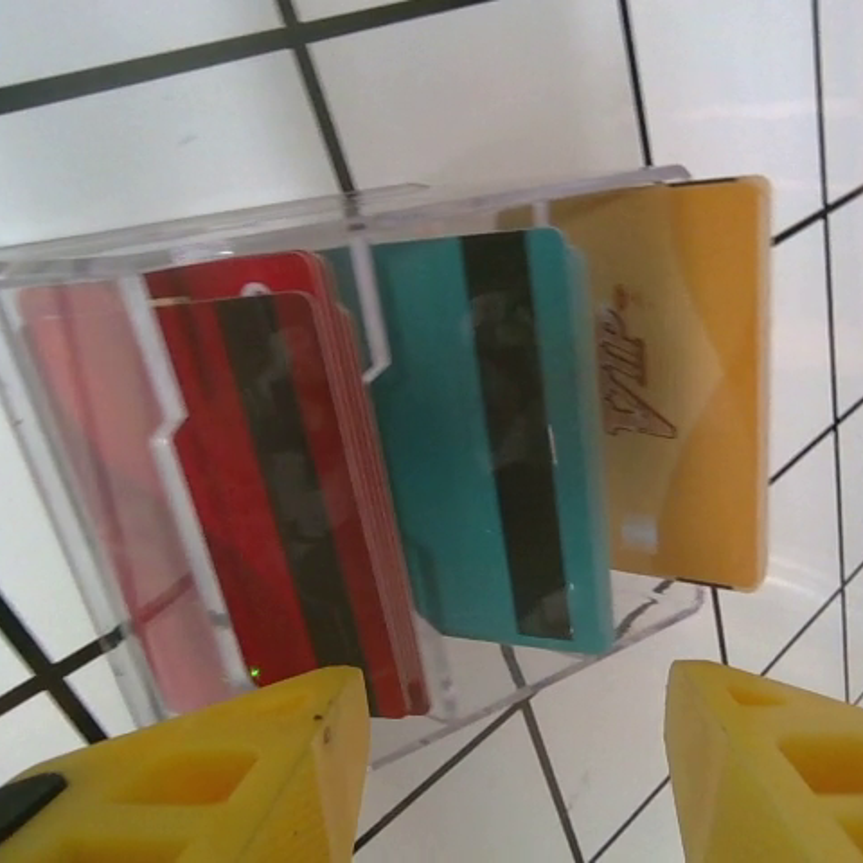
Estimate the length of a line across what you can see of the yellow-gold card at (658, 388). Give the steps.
Real size ≈ 8.5 cm
Endpoints: (658, 186), (658, 576)
Size in the image = 576 − 186 = 390 px
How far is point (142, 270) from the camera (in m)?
0.11
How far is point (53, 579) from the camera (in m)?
0.14
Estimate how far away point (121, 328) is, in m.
0.11
